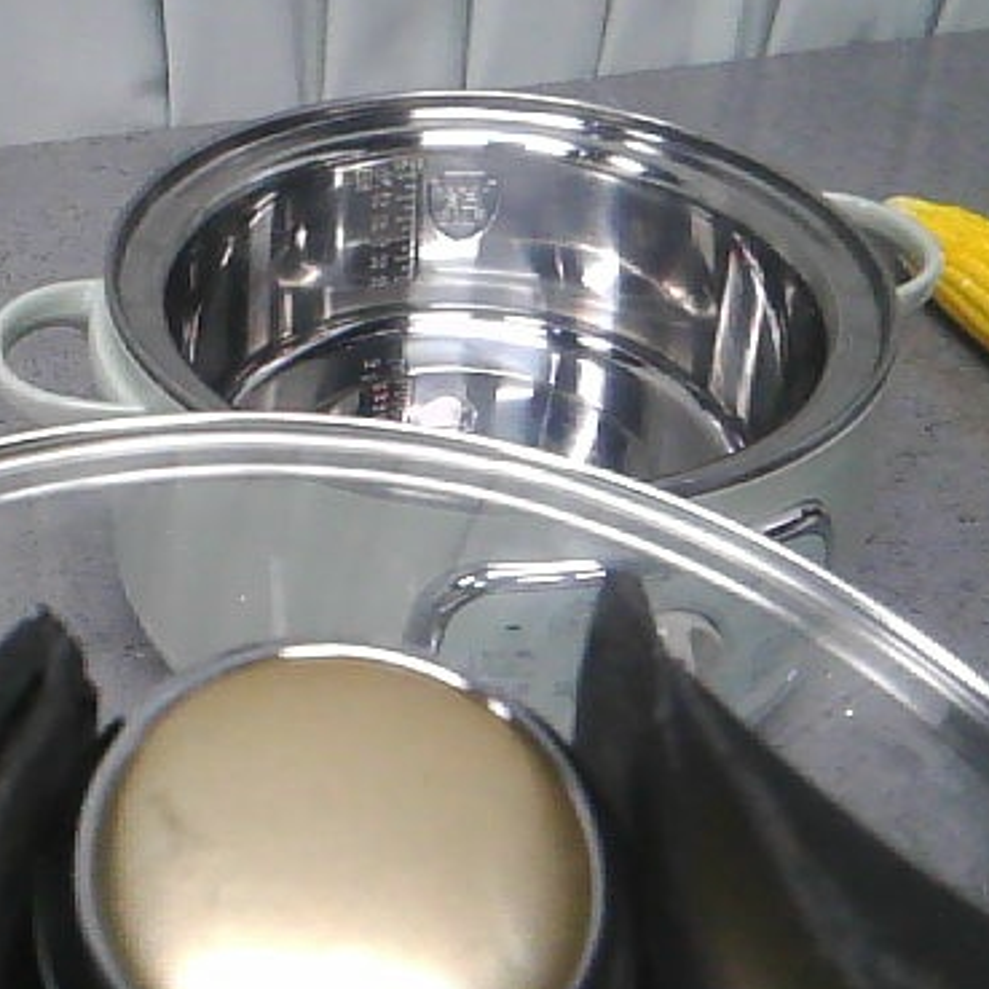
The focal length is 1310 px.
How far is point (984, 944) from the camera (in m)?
0.074
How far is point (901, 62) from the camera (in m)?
0.883
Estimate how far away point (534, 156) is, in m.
0.487
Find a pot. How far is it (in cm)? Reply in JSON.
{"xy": [588, 285], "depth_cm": 49.3}
